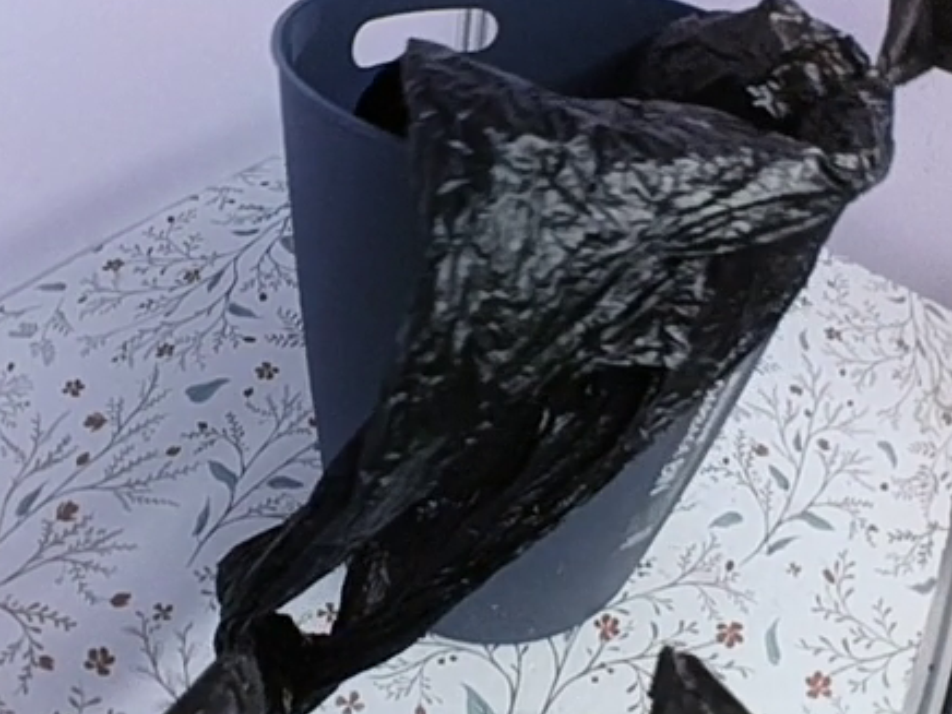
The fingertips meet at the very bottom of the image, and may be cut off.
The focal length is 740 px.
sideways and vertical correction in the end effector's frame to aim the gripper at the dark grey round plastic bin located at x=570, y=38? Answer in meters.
right 0.058 meters; up 0.059 meters
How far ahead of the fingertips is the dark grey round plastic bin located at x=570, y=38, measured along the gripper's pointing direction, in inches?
12.8 inches
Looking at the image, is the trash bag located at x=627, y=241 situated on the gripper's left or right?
right
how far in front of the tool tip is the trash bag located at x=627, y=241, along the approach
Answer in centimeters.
9.1 centimeters
